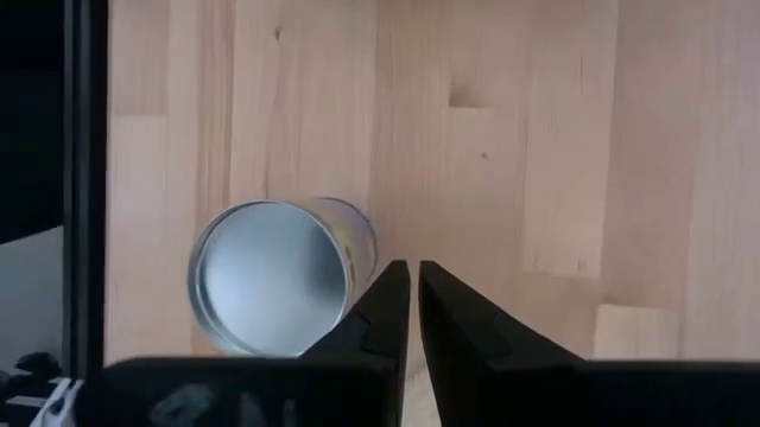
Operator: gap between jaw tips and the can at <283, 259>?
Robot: 6.4 cm
